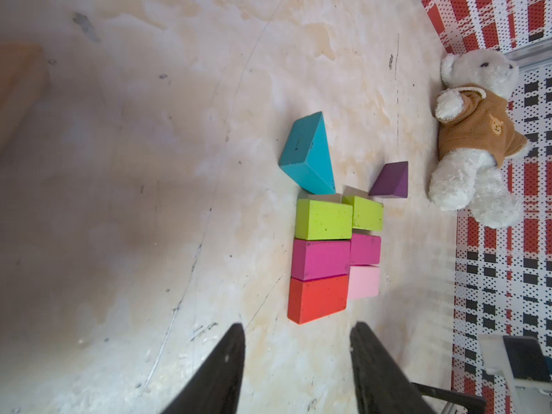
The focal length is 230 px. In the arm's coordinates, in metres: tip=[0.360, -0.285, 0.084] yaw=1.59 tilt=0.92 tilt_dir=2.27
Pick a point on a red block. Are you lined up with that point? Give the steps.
Red block: pixel (317, 298)
Where the gripper would land if lowered straight down: (217, 297)
Gap right in the image: about 0.077 m
Gap up in the image: about -0.015 m
Image right, in the arm's axes = (cos(yaw), sin(yaw)) = (cos(1.59), sin(1.59)) = (-0.019, 1.000)
Image up, in the arm's axes = (-sin(yaw), cos(yaw)) = (-1.000, -0.019)
Move = gap right * image right + gap up * image up = 0.077 * (-0.019, 1.000) + (-0.015) * (-1.000, -0.019) = (0.014, 0.077) m
Goal = tip + move = (0.360, -0.285) + (0.014, 0.077) = (0.374, -0.208) m
Length of the move = sqrt(0.014^2 + 0.077^2) = 0.078 m
Lined up (within 0.02 m)? 0.078 >= 0.02, so no
